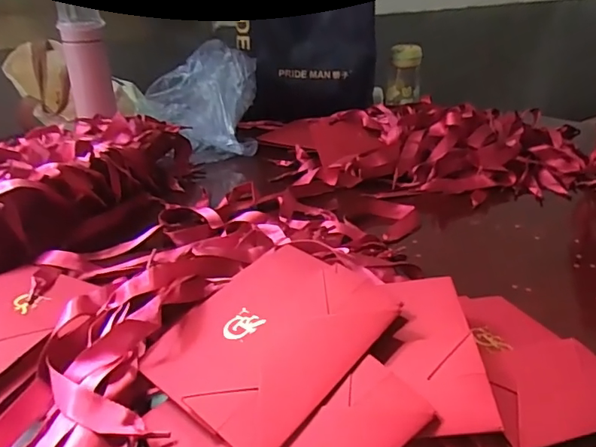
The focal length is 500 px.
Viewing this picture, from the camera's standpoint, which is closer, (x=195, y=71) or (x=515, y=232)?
(x=515, y=232)

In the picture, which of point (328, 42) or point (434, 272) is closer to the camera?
point (434, 272)

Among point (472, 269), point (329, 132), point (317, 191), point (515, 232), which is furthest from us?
point (329, 132)

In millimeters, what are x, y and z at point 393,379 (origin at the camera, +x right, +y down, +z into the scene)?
(58, 95, 303)

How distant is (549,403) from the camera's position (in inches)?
12.25

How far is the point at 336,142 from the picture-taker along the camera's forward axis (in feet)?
2.803

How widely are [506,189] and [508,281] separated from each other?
0.839ft

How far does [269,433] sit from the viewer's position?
281 mm

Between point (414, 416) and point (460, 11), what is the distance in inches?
74.95

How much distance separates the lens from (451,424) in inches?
10.98

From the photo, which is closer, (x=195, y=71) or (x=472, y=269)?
(x=472, y=269)

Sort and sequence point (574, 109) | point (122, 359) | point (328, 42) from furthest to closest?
1. point (574, 109)
2. point (328, 42)
3. point (122, 359)

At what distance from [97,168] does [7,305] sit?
0.229 metres

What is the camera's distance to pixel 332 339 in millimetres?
327

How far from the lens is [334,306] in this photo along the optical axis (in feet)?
1.139

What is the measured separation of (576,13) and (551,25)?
0.343ft

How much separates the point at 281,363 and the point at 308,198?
44.2cm

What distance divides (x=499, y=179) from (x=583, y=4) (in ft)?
6.304

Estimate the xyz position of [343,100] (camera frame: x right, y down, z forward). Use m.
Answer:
(0.100, -0.270, 1.094)

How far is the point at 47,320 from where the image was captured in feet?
1.429

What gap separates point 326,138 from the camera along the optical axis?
867mm

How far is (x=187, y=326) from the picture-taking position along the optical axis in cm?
38.1

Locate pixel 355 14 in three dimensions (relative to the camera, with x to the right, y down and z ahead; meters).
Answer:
(0.119, -0.432, 1.031)
